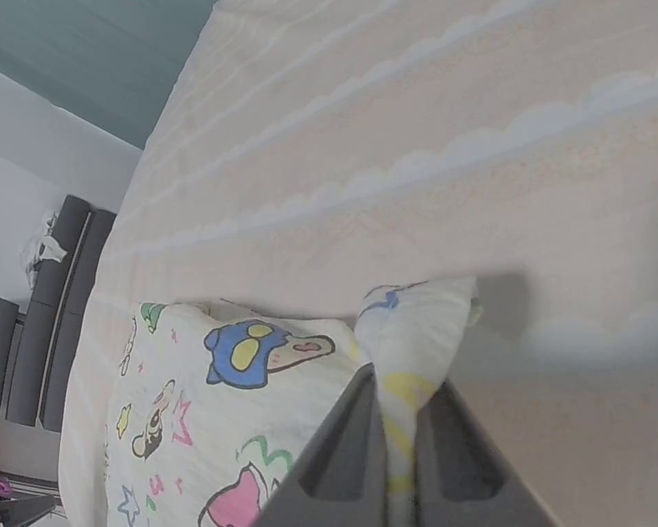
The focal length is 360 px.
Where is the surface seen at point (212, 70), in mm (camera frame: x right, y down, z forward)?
(-208, -313, 537)

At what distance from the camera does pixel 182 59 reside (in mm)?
1447

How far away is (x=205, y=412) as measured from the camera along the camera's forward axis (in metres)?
0.130

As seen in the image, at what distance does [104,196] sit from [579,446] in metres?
2.311

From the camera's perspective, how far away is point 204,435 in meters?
0.126

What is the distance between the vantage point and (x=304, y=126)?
230 mm

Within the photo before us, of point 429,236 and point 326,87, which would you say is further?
point 326,87

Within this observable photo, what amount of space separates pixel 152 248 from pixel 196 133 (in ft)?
0.519

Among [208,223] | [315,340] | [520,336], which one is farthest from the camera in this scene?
[208,223]

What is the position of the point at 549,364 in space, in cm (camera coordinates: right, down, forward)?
(5.9, 3.1, 8.8)

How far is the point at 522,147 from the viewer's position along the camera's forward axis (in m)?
0.109

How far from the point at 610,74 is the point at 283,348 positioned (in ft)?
0.489

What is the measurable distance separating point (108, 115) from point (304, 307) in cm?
221.8

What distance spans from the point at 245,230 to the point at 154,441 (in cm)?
14.0

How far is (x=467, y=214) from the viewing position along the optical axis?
4.74 inches

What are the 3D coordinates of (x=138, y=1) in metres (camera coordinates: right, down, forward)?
(-0.846, -1.016, 1.147)

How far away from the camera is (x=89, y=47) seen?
4.433ft

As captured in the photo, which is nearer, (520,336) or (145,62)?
(520,336)

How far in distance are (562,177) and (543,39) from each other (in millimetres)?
66

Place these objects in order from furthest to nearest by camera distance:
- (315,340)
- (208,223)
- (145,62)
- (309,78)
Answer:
1. (145,62)
2. (208,223)
3. (309,78)
4. (315,340)

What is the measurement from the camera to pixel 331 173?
0.191 meters

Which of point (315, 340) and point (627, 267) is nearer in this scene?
point (627, 267)

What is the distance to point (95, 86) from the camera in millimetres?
1586
